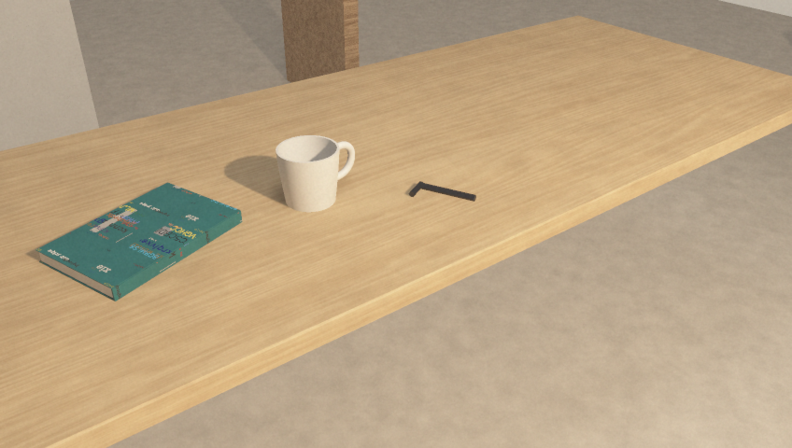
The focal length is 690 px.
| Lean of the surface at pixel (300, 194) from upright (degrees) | 7 deg |
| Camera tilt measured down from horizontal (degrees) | 32 deg |
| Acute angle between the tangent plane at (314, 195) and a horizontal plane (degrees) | 83 deg |
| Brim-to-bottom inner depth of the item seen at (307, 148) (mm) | 66 mm |
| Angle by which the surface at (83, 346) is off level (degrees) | 0 deg |
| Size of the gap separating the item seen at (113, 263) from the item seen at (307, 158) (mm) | 63 mm |
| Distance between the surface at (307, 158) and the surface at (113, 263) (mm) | 281 mm |
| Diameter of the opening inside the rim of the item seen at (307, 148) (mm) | 73 mm |
